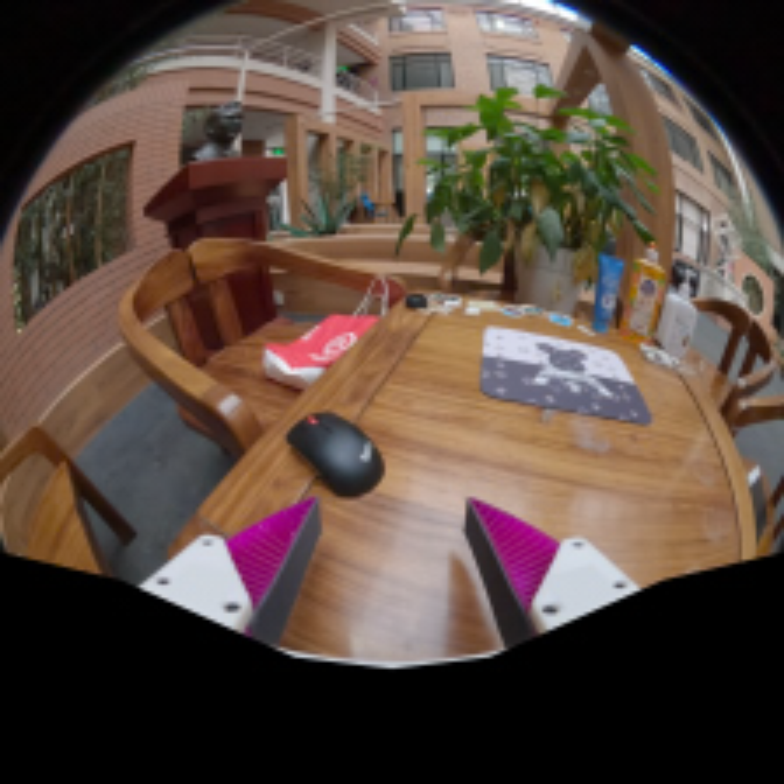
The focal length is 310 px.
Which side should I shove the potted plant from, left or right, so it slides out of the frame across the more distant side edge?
Right.
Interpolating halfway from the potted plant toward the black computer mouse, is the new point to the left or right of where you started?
Left.
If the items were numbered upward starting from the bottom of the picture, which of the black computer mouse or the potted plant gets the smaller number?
The black computer mouse.
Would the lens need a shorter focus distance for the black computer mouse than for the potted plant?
Yes.
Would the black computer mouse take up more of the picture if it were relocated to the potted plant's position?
No.
